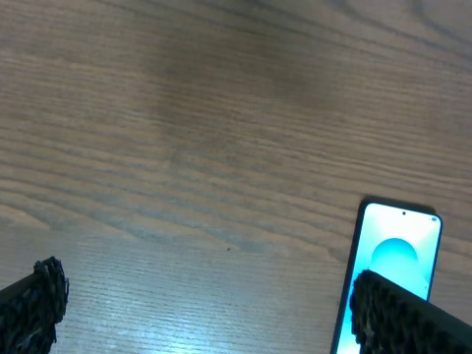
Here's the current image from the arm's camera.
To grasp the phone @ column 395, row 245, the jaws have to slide right.
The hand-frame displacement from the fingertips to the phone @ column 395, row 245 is 165 mm right, 104 mm down and 154 mm forward.
